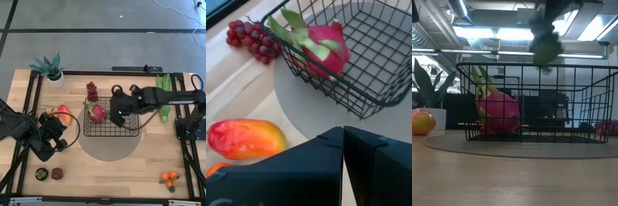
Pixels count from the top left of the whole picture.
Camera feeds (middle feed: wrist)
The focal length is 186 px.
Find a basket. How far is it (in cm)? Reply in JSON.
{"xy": [390, 86], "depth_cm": 36.2}
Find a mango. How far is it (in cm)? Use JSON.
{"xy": [246, 138], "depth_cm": 26.6}
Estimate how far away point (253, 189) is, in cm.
3.9
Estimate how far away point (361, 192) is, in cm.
7.8
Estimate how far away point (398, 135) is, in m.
0.31
